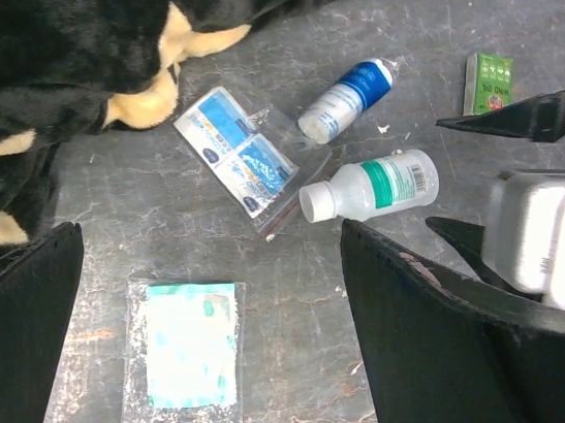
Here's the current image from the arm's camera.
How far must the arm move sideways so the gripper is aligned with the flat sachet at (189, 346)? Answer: 0.7 in left.
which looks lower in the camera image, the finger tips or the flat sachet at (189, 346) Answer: The flat sachet at (189, 346).
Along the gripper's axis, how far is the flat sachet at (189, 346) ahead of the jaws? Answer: 1.3 in.
